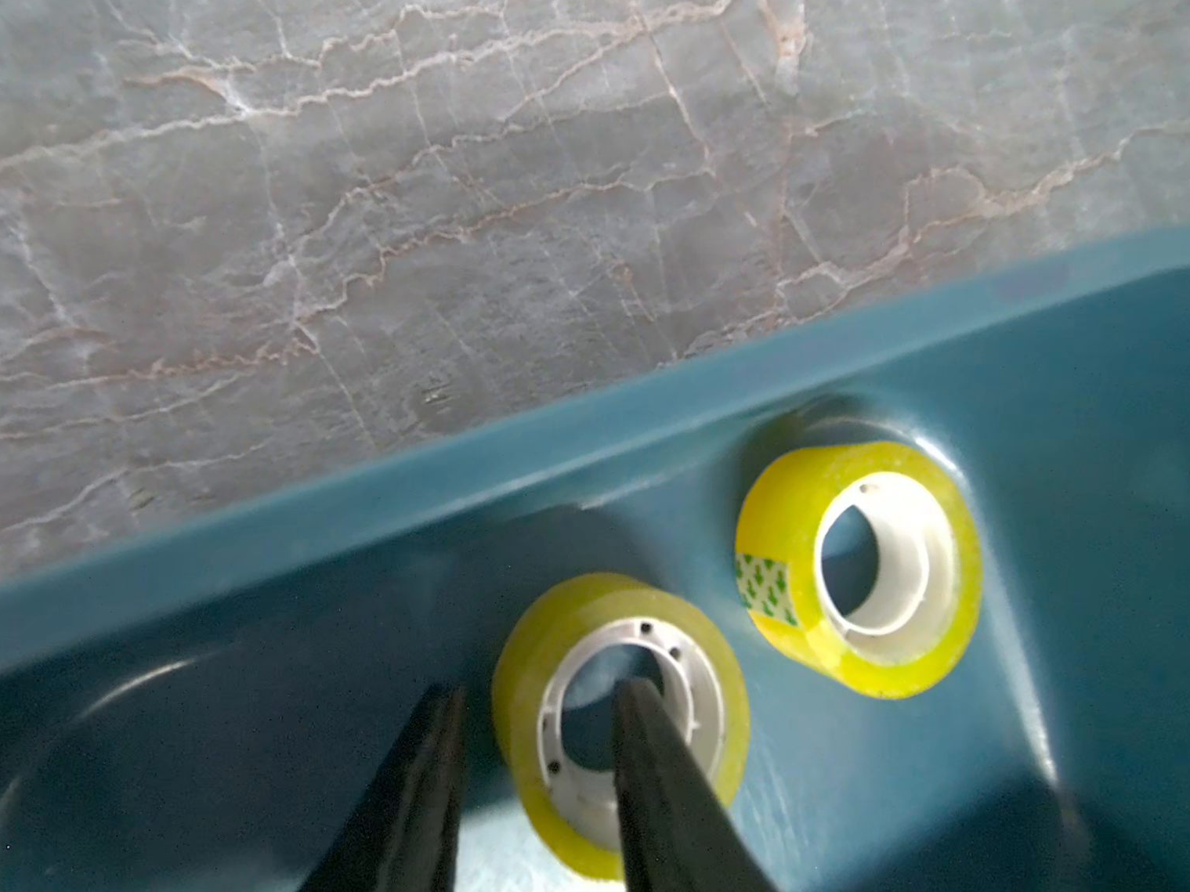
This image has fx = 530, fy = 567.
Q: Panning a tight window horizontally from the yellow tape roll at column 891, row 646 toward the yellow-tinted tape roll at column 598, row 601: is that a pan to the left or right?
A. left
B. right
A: A. left
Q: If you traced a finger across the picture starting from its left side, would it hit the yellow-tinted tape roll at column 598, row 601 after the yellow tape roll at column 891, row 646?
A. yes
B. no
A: B. no
